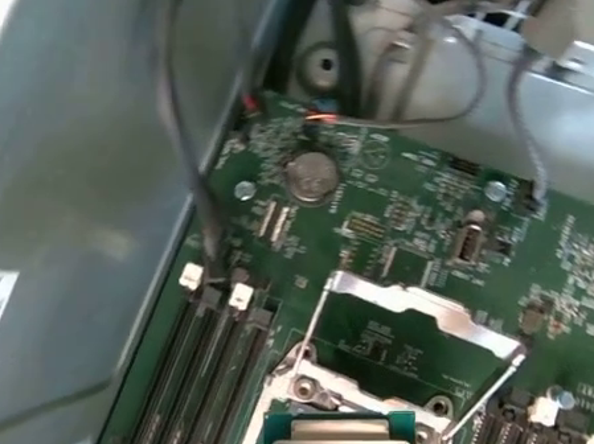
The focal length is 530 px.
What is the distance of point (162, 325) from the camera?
0.210 m

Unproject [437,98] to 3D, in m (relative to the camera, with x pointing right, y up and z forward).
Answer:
(0.062, 0.055, 0.236)

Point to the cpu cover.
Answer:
(424,307)

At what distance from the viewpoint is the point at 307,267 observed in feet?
0.693

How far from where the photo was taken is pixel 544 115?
0.760ft

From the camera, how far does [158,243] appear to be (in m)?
0.197

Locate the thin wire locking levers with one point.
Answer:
(488, 390)

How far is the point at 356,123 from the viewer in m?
0.199

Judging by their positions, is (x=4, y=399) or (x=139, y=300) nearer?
(x=4, y=399)

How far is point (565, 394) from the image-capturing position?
0.191 m

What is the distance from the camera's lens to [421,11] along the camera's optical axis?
0.236 meters

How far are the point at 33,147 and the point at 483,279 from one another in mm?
167

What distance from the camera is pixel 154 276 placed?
0.675 feet

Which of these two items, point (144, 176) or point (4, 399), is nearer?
point (4, 399)

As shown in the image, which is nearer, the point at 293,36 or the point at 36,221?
the point at 36,221

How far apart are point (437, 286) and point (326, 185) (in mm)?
58

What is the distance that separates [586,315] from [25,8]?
0.685 ft

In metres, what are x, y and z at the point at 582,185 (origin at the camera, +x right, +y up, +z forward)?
(0.121, 0.015, 0.226)

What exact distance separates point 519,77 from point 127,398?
0.214 m
